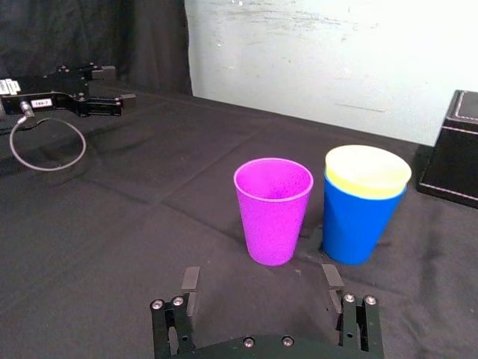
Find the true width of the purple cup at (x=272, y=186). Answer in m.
0.055 m wide.
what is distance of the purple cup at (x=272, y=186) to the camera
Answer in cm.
The camera is 27.6 cm from the purple cup at (x=272, y=186).
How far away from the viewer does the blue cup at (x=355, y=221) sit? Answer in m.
It's roughly 0.230 m from the lens.
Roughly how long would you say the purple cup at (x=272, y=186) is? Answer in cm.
Around 9.3 cm, longest side.
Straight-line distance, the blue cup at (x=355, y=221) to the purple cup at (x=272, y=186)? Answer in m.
I'd say 0.080 m.
